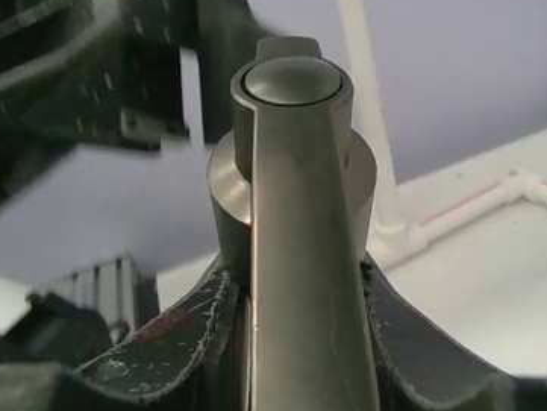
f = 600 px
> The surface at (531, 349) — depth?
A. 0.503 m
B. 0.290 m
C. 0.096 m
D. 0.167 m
A. 0.503 m
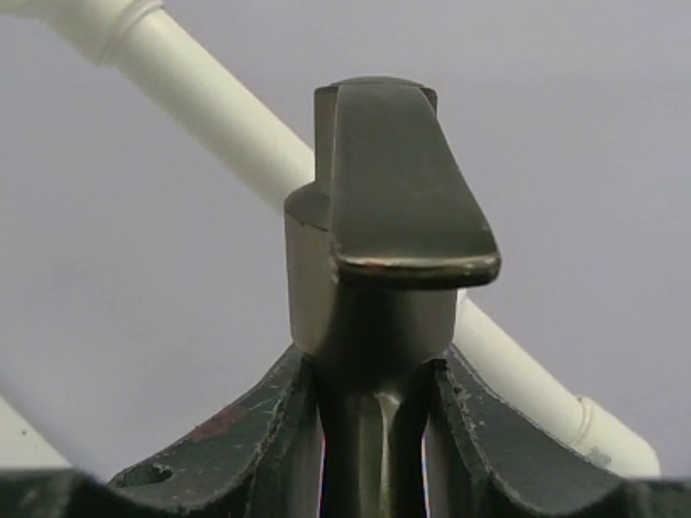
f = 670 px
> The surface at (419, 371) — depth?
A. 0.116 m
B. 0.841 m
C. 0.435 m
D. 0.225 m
A. 0.116 m
